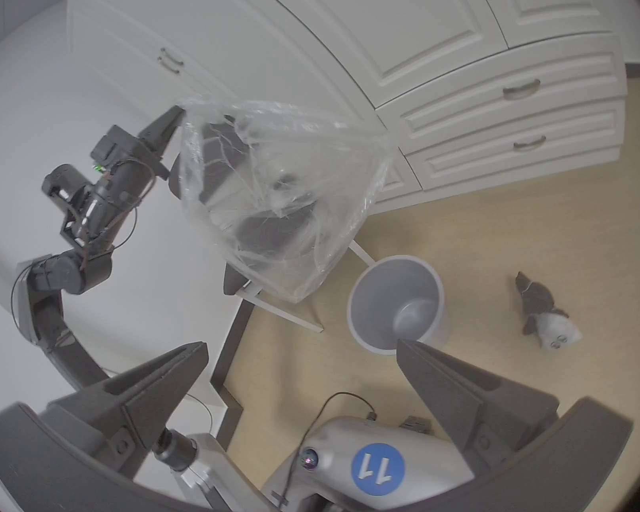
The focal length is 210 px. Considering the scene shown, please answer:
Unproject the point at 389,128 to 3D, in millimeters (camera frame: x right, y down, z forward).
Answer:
(217, -380, 544)

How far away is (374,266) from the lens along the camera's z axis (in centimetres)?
52.0

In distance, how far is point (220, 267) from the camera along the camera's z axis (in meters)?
1.136

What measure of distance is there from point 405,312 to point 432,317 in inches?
3.67

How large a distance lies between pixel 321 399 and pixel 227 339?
695 millimetres

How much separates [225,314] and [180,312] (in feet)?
0.856

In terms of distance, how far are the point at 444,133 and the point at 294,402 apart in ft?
3.483

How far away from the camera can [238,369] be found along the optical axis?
1027 mm

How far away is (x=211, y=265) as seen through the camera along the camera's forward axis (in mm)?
1097

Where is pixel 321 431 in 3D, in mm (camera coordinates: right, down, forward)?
(13, 382, 374)

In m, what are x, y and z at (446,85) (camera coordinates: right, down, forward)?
(0.332, -0.417, 0.376)

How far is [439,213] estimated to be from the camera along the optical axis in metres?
0.733

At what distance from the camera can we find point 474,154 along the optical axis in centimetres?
52.9

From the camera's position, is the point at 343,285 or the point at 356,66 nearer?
the point at 356,66

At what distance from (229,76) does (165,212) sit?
0.796 m

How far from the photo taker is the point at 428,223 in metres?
0.744

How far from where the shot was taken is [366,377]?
2.001 feet

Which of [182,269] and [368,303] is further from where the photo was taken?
[182,269]

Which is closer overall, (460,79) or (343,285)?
(460,79)

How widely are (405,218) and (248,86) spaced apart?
771mm

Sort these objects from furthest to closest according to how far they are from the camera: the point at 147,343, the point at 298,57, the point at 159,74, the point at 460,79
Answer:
the point at 147,343
the point at 159,74
the point at 298,57
the point at 460,79

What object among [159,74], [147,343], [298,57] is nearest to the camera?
[298,57]

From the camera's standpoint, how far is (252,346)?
1058 millimetres
